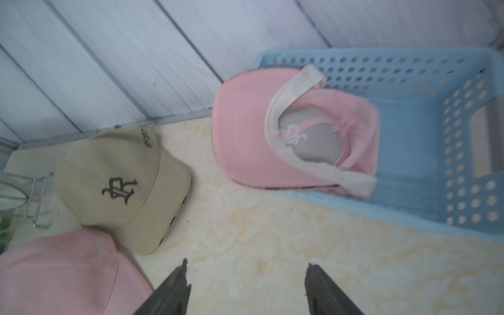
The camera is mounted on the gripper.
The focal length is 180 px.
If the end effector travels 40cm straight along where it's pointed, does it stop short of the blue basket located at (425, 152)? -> nope
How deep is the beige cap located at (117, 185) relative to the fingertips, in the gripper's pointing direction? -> Estimated 6.8in.
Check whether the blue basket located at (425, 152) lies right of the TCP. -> yep
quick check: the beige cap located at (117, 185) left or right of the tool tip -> My answer: left.
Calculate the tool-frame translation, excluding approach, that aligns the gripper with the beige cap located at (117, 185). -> It's 8.2in left and 2.3in down in the gripper's frame.
